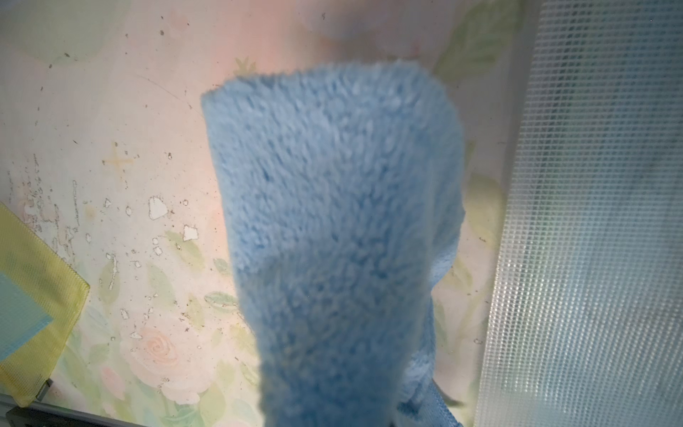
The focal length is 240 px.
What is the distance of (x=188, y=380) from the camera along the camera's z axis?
0.26m

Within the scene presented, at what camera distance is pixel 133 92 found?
0.19 meters

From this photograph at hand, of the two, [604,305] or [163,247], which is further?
[163,247]

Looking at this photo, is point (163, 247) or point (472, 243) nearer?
point (472, 243)

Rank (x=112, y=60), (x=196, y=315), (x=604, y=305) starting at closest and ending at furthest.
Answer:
(x=604, y=305) < (x=112, y=60) < (x=196, y=315)

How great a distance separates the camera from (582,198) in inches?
5.50

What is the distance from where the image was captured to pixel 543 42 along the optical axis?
0.422 feet

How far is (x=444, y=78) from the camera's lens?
0.14 metres

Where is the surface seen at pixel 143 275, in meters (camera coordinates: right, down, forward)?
(-0.194, 0.053, 0.234)

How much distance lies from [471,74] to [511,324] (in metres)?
0.15

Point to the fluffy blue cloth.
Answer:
[333,221]

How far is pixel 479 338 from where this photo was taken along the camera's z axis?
174 millimetres

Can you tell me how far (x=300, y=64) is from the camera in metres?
0.16

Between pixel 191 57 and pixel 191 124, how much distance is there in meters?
0.04

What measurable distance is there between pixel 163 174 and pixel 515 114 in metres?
0.26

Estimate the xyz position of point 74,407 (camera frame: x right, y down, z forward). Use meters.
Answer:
(-0.356, 0.235, 0.318)

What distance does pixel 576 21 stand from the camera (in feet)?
0.41

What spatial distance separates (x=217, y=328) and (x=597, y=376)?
0.30 metres
